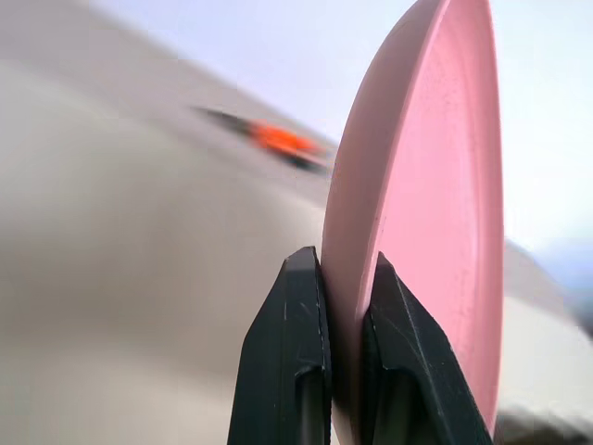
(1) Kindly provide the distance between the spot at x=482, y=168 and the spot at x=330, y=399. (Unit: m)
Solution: 0.205
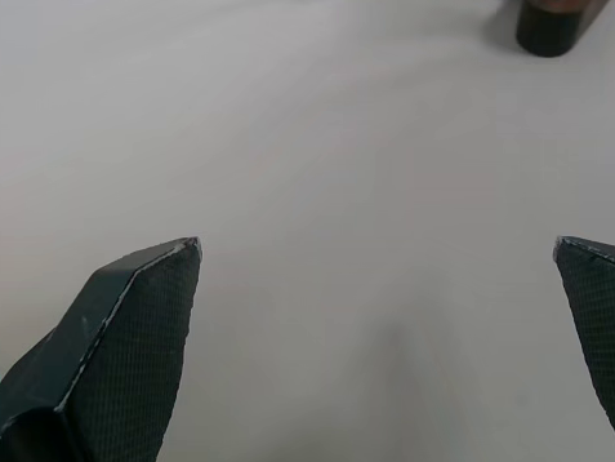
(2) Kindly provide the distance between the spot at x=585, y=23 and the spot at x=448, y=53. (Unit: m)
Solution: 0.055
